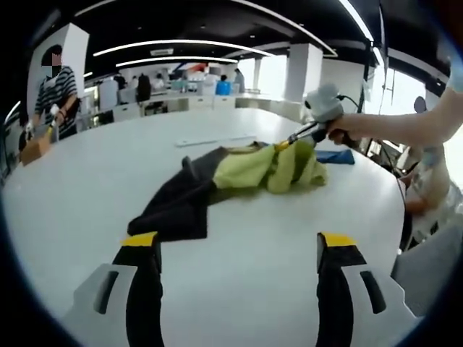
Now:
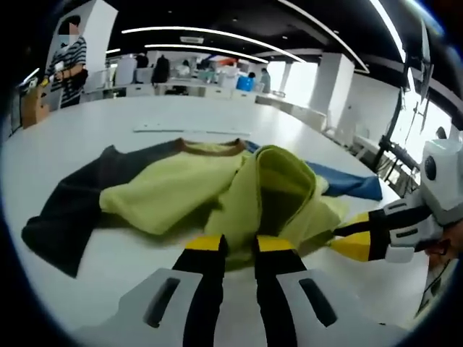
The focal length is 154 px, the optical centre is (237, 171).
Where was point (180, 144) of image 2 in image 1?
[224, 150]
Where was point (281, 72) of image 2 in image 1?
[252, 69]
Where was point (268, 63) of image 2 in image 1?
[237, 62]
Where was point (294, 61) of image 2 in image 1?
[263, 56]
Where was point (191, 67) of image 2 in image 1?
[164, 79]
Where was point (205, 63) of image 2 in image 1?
[178, 73]
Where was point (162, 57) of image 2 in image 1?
[142, 75]
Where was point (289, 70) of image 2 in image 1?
[259, 66]
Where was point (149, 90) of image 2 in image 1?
[135, 109]
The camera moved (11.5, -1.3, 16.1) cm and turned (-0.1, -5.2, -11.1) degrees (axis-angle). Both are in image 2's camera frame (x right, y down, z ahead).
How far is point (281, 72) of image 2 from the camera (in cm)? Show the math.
Same point in image 1: (252, 69)
Lens distortion: too large to triangulate
Depth by eye ≈ 455.1 cm
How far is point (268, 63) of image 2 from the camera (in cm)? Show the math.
Same point in image 1: (237, 62)
Lens distortion: too large to triangulate
Depth by eye ≈ 499.6 cm
